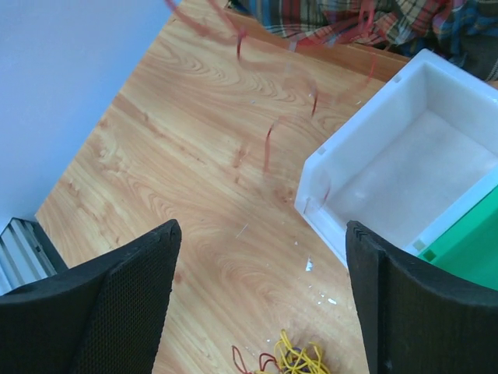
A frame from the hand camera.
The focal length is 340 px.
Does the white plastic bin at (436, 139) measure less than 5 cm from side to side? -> No.
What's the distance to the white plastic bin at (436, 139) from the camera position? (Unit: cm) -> Approximately 33.1 cm.
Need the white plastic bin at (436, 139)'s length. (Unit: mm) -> Approximately 185 mm.
